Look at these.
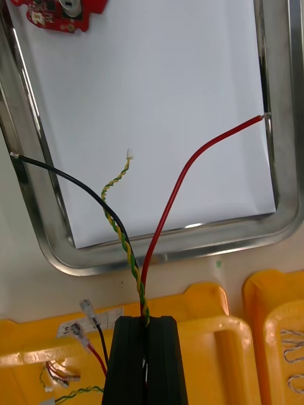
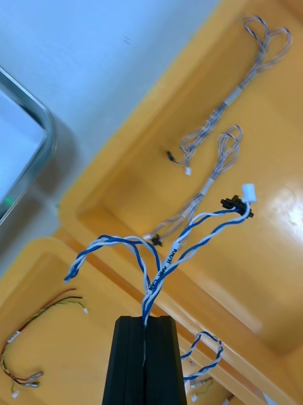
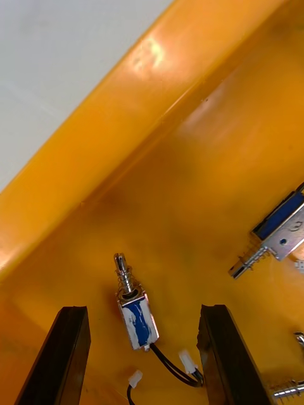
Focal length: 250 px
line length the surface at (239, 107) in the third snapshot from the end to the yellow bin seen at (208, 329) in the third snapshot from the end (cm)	20.6
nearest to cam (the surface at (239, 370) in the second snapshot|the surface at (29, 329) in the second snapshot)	surface at (239, 370) in the second snapshot
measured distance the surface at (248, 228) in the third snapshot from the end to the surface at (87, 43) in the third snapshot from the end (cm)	23.0
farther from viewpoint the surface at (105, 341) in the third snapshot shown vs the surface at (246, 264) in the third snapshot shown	surface at (105, 341) in the third snapshot shown
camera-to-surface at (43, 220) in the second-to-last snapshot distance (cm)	29.5
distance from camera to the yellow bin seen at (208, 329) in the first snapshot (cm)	22.1
